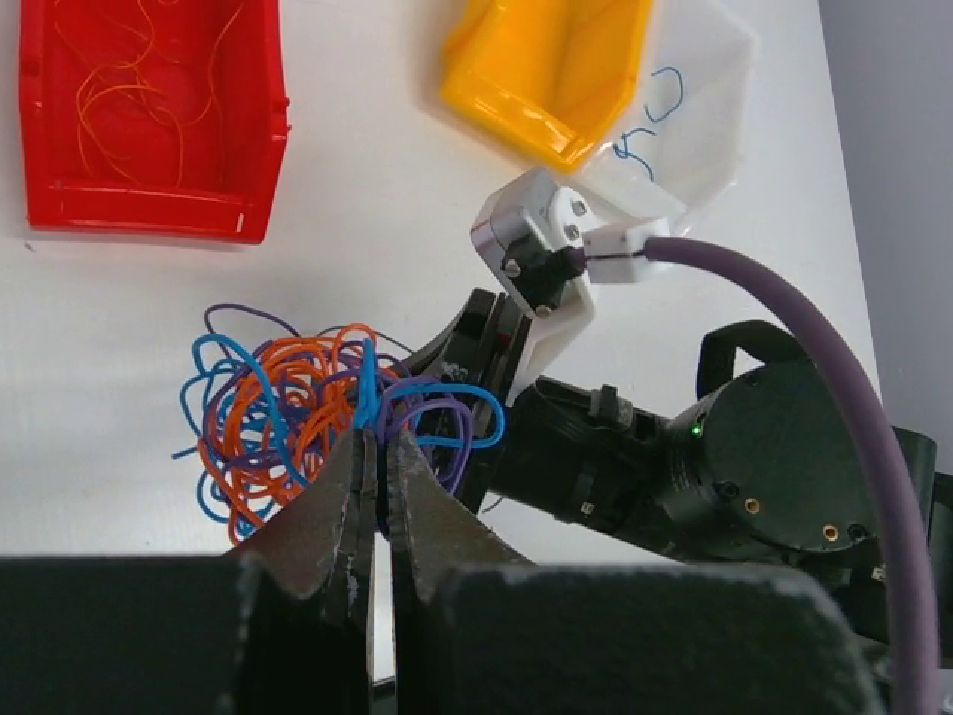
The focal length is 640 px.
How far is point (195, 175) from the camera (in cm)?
38.0
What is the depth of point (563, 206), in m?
0.22
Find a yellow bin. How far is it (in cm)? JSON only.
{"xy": [542, 55], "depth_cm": 52.1}
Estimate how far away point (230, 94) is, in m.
0.38
